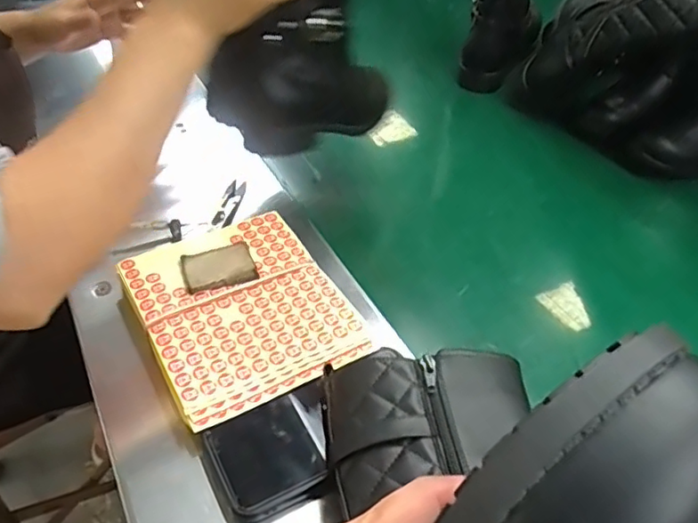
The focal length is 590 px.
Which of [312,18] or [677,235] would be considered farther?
[677,235]

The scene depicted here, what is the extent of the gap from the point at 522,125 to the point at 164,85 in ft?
1.770

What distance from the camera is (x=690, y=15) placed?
60.1 centimetres

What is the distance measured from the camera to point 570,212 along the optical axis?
838 mm

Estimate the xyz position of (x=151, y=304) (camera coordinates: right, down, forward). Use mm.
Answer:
(-162, 36, 474)

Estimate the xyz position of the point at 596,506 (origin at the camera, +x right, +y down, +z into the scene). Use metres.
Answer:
(0.051, 0.051, 0.127)

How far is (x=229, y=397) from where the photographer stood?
0.422 metres

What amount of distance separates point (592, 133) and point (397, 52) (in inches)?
27.77

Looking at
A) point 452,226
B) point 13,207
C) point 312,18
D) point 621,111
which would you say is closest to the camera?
point 13,207

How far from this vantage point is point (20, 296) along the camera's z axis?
1.222ft

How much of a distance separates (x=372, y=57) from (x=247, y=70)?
0.864 meters

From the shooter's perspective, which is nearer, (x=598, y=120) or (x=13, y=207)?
(x=13, y=207)

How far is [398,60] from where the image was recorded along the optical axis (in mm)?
1389

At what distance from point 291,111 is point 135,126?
0.554ft

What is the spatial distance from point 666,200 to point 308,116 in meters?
0.521

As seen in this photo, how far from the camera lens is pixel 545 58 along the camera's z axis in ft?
2.576

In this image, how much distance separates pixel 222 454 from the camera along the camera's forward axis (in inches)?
16.09

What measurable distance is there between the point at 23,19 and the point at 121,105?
35.5 cm

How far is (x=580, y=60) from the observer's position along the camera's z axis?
2.427ft

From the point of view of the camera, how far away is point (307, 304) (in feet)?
1.603

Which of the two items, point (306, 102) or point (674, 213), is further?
point (674, 213)

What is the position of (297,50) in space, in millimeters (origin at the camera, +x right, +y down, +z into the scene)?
(-44, -182, 504)

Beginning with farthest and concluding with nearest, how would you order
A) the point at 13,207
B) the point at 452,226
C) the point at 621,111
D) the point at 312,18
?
the point at 452,226, the point at 621,111, the point at 312,18, the point at 13,207
